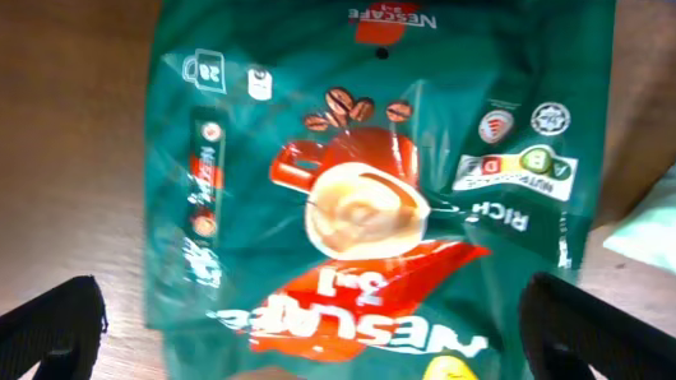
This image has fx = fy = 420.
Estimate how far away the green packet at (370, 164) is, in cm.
18.6
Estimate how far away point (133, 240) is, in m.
0.260
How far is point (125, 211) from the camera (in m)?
0.257
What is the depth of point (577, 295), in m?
0.080
